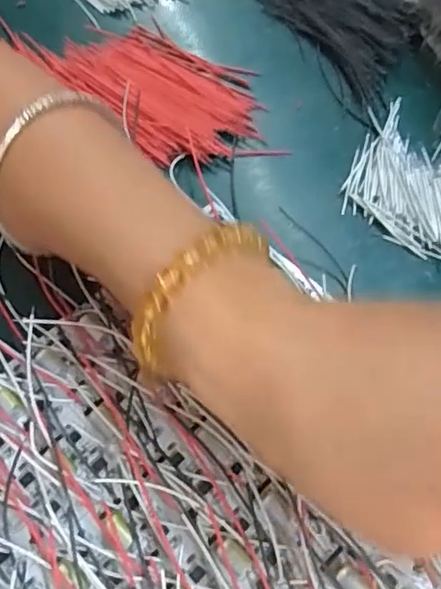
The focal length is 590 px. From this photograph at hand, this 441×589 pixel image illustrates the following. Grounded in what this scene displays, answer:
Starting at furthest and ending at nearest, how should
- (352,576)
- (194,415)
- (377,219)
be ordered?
(377,219) → (194,415) → (352,576)

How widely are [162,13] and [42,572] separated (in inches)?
12.08

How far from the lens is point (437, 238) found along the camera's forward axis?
10.66 inches

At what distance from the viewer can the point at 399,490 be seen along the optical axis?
0.152 meters

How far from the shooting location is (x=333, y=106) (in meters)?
0.321

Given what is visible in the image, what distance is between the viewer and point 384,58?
32.7 cm

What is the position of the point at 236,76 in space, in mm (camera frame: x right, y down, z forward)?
(9, -119, 332)

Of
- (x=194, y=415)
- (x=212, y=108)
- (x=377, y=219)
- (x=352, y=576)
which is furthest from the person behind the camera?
(x=212, y=108)

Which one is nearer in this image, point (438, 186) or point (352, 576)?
point (352, 576)

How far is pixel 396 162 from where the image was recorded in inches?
11.60

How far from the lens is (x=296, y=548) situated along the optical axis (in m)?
0.210

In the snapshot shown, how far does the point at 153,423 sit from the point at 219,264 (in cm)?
8.8

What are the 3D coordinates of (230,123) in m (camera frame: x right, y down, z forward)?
(0.006, -0.087, 0.310)

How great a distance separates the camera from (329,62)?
0.337 meters

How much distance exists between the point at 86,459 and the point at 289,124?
196mm

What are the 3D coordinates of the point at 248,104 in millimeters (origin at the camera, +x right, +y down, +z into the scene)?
(16, -100, 321)

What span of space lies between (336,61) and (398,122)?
54 millimetres

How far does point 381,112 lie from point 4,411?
23.5cm

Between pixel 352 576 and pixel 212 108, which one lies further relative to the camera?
pixel 212 108

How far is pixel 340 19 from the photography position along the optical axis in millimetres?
341

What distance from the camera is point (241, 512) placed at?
0.218m
